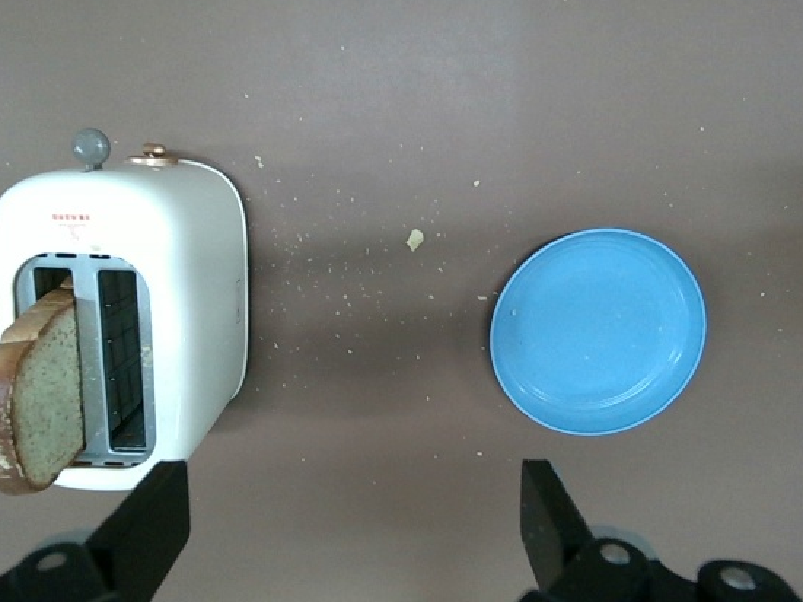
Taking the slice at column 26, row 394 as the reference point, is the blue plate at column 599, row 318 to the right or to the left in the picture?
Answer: Right.
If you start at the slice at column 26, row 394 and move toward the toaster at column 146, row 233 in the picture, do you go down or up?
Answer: Up.
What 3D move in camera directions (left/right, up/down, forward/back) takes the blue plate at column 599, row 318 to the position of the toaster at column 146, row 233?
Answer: Left by 35.0 centimeters; up by 7.2 centimeters; back by 17.4 centimeters.
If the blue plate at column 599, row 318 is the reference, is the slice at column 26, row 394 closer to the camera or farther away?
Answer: Closer.
